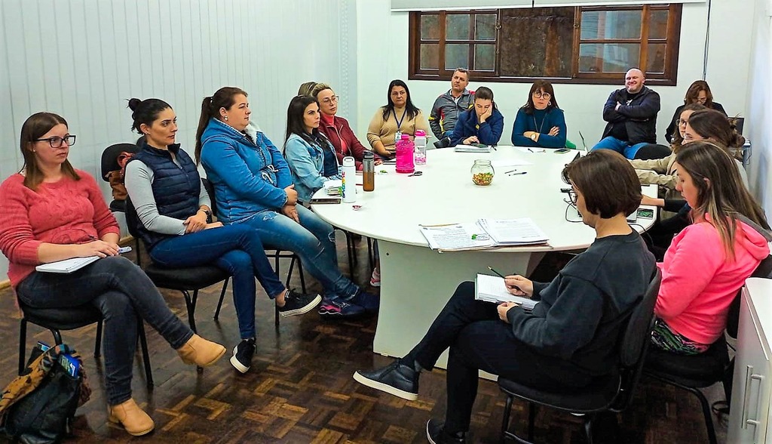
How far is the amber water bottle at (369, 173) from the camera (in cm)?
355.3
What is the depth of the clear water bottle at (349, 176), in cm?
332.8
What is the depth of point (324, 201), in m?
3.37
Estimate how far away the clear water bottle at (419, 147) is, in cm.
456.6
